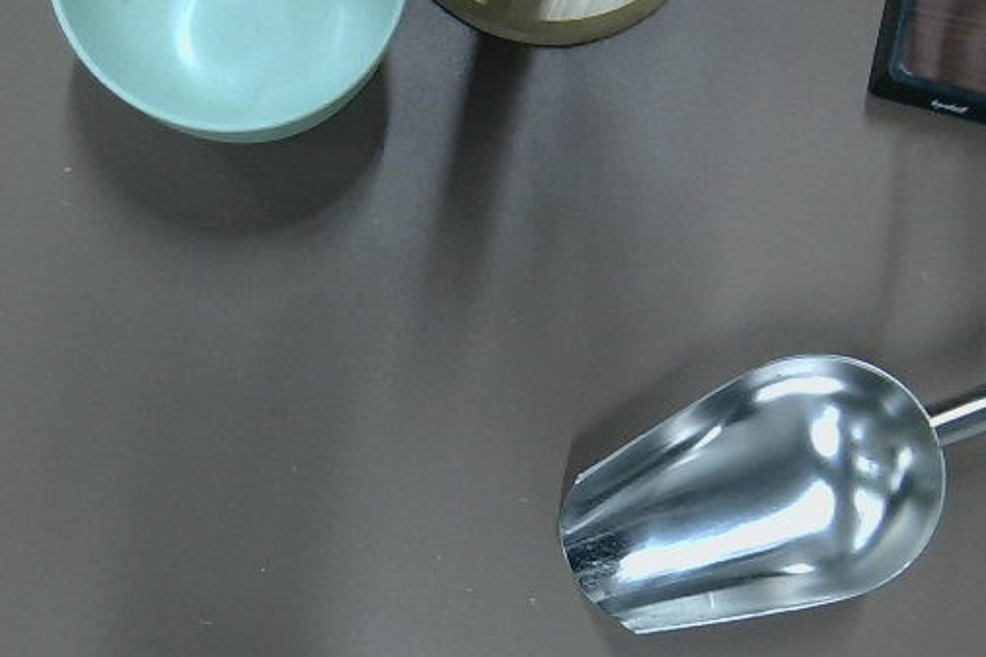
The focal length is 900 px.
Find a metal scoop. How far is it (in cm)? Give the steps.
Location: (790, 490)
Endpoints: (798, 358), (842, 598)
Size in the image = √((842 − 798)² + (598 − 358)²) = 244 px
Actual size ≈ 9.6 cm
Distance = focal length × actual size / size in the image = 900 × 9.6 / 244 = 35.4 cm
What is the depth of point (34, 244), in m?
0.379
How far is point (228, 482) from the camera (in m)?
0.379
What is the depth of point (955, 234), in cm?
39.7
